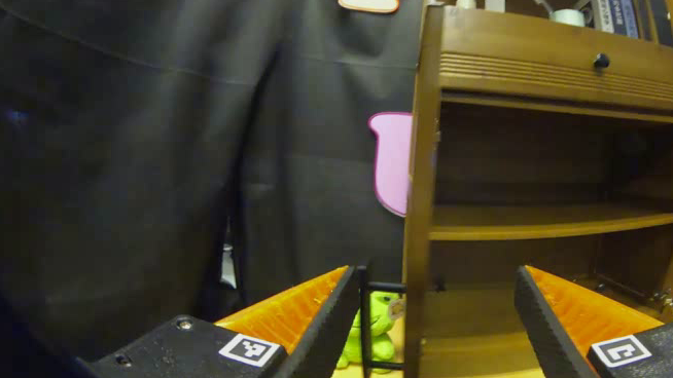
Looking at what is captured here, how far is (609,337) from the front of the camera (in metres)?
0.073

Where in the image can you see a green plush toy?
[378,330]

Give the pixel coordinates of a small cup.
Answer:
(568, 16)

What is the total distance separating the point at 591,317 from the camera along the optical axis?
0.282 ft

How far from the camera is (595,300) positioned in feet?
0.306

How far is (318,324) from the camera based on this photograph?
11.7cm

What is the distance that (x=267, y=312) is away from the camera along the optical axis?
4.75 inches

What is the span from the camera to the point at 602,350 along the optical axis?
0.203ft

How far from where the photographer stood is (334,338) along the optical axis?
130 millimetres

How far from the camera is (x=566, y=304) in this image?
0.338 feet
